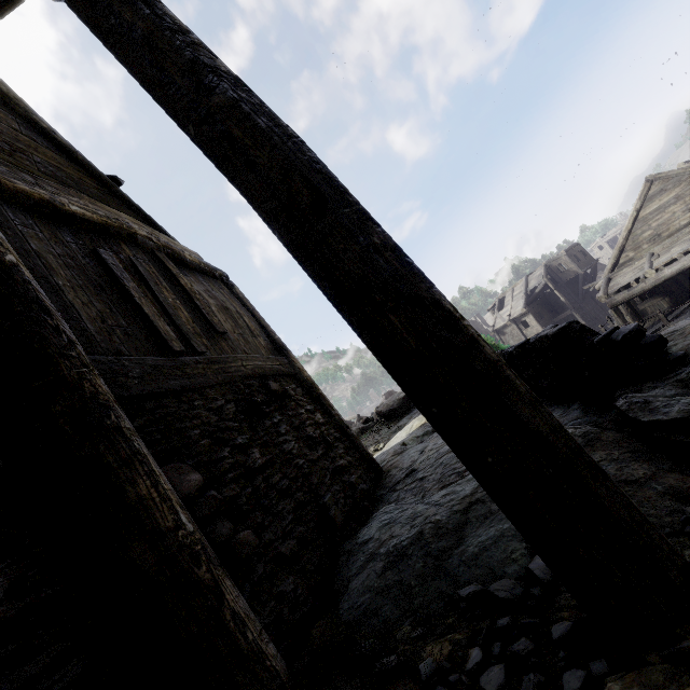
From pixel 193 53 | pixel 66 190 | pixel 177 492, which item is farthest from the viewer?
pixel 66 190

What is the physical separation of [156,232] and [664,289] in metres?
23.3

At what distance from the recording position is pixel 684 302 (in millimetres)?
17531

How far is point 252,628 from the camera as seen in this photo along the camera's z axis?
1958mm

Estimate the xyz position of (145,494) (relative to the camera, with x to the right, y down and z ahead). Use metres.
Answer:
(-1.15, 0.86, 1.99)

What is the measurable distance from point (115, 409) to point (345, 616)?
2234 millimetres

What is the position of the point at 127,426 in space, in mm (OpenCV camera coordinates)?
(-1403, 526, 2229)

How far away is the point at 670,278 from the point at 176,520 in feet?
71.8

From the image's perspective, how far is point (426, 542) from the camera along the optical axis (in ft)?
8.98

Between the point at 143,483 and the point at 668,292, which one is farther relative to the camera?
the point at 668,292

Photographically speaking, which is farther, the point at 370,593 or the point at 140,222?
the point at 140,222

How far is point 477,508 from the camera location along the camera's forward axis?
2.94 m

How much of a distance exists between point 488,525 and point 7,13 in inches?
206

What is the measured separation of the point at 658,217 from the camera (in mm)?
17484

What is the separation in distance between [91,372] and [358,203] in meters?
2.03

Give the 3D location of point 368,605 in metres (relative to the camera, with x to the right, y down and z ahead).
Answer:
(0.17, 1.92, 2.54)

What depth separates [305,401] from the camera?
6242 mm

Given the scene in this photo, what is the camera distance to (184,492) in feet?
8.33

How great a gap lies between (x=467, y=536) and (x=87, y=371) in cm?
293

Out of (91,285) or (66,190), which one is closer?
(91,285)

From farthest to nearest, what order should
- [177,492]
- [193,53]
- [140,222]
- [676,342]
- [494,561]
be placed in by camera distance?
[140,222]
[676,342]
[177,492]
[494,561]
[193,53]

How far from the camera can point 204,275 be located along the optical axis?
21.2ft

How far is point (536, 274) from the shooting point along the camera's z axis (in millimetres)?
39812
